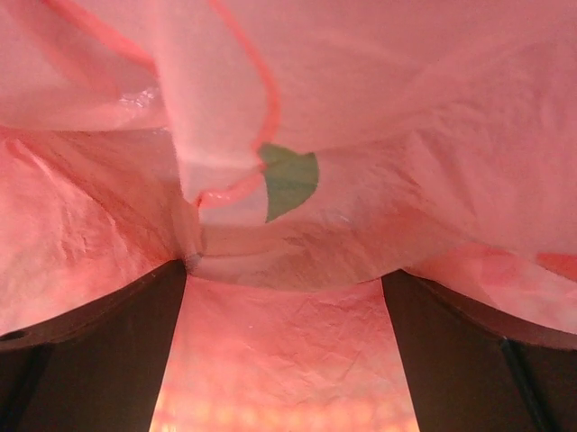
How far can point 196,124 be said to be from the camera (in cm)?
10.9

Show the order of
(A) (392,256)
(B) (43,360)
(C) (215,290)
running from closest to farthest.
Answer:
(B) (43,360) < (A) (392,256) < (C) (215,290)

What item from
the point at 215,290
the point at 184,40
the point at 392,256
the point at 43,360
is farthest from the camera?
the point at 215,290

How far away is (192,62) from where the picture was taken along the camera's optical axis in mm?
101

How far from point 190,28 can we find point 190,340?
0.365ft

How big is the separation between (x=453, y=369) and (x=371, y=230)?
0.050 meters

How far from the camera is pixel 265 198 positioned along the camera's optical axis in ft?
0.381

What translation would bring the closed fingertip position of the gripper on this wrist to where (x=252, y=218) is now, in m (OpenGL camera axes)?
(-0.010, 0.020, 0.030)

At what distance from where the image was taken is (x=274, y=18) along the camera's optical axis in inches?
3.69

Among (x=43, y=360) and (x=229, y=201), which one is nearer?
(x=43, y=360)

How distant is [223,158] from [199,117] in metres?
0.014

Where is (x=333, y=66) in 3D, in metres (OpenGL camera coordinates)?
(0.013, 0.043, -0.100)

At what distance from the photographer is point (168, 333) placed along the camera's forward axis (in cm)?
12.8

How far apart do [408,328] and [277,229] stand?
5.5 centimetres

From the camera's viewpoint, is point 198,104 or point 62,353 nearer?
point 62,353

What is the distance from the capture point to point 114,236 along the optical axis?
134 millimetres

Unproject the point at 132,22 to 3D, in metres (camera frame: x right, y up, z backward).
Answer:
(-0.044, 0.055, -0.099)

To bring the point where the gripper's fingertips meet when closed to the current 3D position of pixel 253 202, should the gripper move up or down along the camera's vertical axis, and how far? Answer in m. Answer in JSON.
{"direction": "up", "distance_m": 0.025}

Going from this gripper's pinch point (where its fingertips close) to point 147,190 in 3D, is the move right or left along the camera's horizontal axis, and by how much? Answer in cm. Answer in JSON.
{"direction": "left", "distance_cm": 4.6}

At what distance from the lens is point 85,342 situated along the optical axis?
0.076 m

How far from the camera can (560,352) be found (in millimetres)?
53

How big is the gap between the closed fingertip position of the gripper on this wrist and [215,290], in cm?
2.9

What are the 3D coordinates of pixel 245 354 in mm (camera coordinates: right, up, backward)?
(-17, -56, -142)

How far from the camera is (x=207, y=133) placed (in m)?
0.110

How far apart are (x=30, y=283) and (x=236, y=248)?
7.8 centimetres

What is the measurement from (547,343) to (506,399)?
14 mm

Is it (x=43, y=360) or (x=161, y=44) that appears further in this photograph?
(x=161, y=44)
